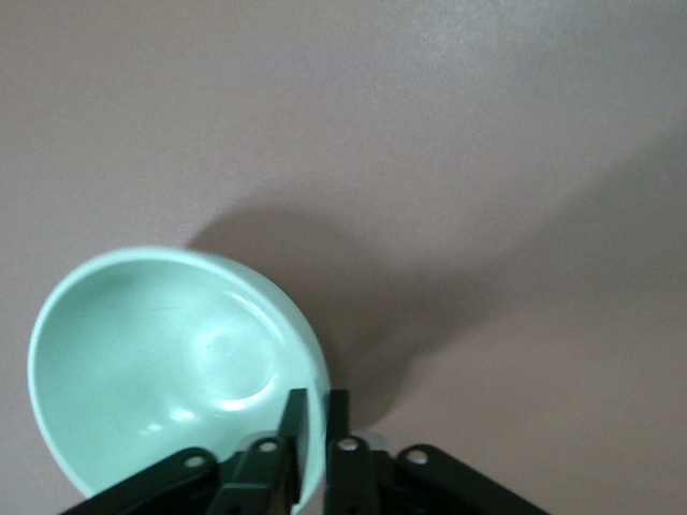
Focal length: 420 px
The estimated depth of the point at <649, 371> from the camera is 19.2 cm.
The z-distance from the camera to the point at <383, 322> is 20.5 cm.
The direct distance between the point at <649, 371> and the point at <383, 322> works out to 12.6 cm.
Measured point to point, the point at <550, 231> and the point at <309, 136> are 11.7 cm apart.
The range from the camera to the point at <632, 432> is 19.9 cm.
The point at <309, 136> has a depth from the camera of 19.2 cm.
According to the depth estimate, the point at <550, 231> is 18.6 cm from the camera.
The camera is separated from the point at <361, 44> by 18.1 cm.
